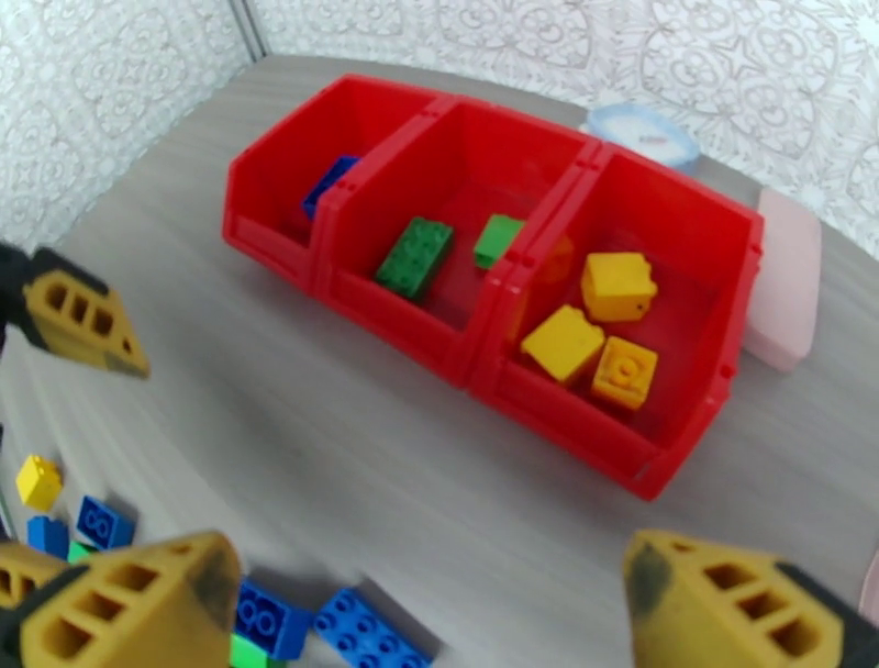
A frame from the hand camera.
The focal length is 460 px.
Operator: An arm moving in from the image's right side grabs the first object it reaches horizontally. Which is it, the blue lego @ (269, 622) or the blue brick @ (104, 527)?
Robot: the blue lego
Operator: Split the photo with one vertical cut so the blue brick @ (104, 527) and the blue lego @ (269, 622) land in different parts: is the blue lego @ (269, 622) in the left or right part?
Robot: right
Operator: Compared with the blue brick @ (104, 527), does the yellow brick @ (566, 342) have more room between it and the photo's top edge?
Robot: no
